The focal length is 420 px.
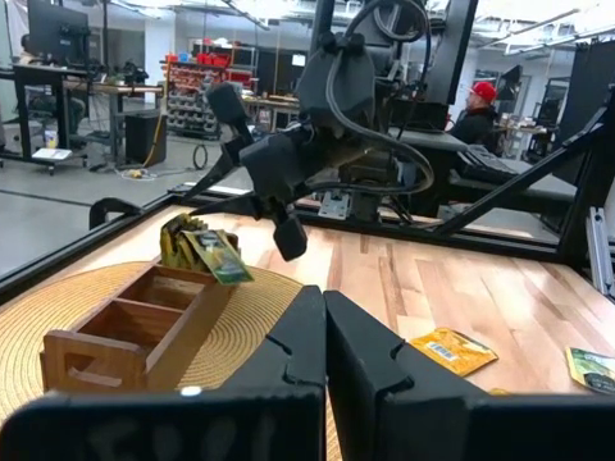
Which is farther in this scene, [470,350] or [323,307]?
[470,350]

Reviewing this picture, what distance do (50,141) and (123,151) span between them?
0.640 metres

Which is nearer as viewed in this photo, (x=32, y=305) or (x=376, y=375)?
(x=376, y=375)

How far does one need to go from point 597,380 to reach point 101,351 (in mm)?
449

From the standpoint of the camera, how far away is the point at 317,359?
0.225 feet

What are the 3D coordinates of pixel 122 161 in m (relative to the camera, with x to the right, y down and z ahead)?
(-1.704, -0.629, 3.735)

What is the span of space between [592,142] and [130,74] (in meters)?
4.248

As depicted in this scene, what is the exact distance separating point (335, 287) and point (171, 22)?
4545 millimetres

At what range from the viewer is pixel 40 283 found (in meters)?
0.450

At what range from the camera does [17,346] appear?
347mm

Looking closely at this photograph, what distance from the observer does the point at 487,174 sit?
2.790ft

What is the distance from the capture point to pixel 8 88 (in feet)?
12.599

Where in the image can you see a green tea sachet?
[212, 254]

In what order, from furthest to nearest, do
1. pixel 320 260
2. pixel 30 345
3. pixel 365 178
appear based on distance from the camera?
pixel 365 178 → pixel 320 260 → pixel 30 345

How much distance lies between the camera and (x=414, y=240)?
0.724m

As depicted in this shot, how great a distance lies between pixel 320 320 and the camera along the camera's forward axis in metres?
0.084

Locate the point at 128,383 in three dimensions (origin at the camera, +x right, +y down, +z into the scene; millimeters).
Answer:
(-122, 105, 276)

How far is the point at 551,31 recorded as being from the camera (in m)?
3.666
